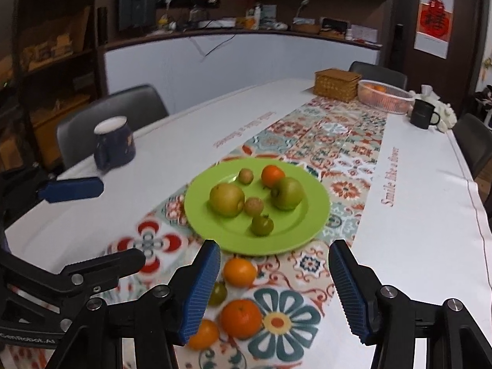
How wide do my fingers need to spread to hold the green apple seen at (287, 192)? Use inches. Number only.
1.9
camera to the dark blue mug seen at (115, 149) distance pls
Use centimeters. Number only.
41.2
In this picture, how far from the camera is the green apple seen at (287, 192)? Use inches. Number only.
13.4
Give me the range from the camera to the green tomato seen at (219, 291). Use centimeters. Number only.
23.1
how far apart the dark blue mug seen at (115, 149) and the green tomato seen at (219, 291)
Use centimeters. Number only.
36.9
